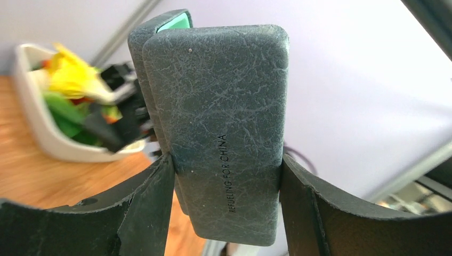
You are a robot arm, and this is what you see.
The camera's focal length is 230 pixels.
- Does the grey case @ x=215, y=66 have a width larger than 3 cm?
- yes
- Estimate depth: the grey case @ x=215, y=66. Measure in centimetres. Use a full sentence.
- The camera is separated from the grey case @ x=215, y=66 by 9.7 cm.
